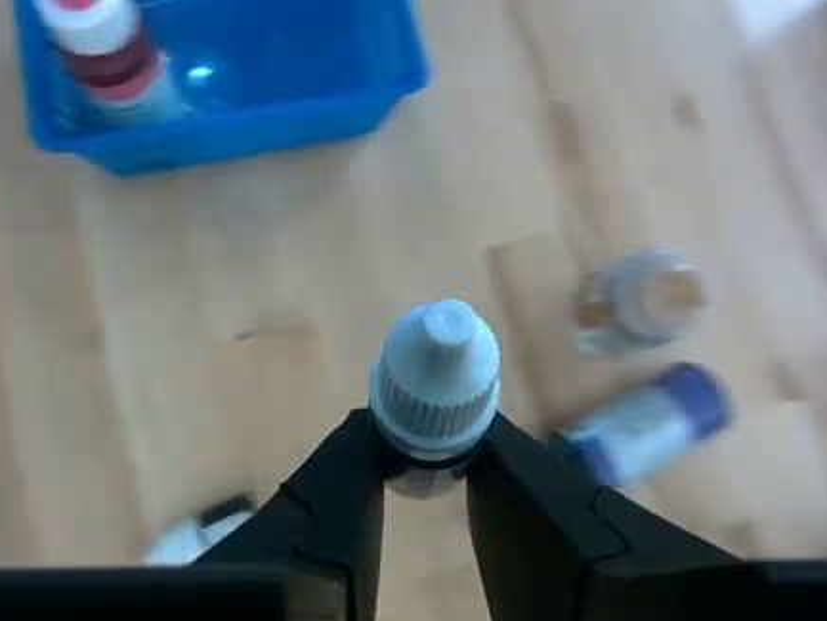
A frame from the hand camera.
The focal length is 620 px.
**What is the longest dimension of the small jar at (640, 302)?**
0.057 m

**Would you mind estimating how wide the small jar at (640, 302) is?**
0.037 m

**How far away from the viewer does the cap at (94, 25) sit?**
0.198 m

**Who's farther from the camera here, the blue basket or the small jar at (640, 302)?**
the blue basket

